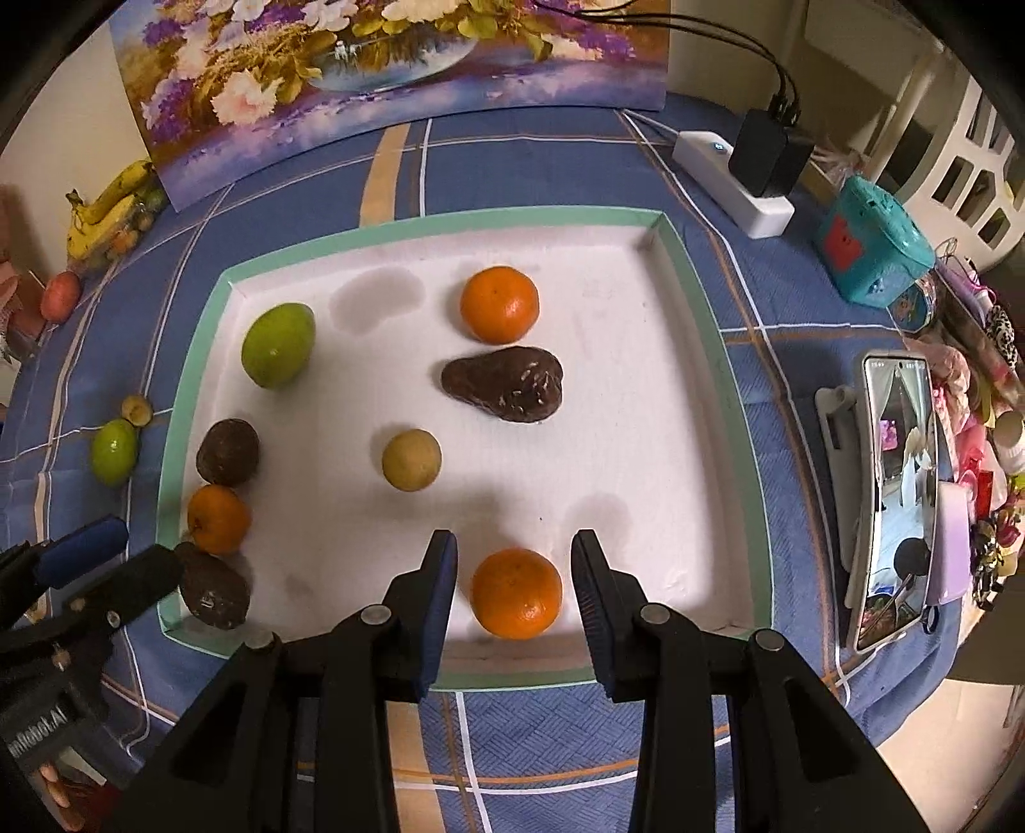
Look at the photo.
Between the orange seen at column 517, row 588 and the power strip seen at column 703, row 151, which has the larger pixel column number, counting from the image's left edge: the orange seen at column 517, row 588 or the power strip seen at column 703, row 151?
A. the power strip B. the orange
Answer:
A
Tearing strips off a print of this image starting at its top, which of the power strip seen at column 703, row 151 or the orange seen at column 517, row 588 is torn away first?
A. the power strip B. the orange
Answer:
A
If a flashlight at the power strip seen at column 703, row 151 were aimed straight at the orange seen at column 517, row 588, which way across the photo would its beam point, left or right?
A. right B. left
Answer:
B
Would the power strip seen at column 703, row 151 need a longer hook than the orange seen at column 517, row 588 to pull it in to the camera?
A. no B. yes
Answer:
B
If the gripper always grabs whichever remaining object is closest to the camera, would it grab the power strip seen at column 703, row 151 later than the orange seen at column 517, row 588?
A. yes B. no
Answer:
A
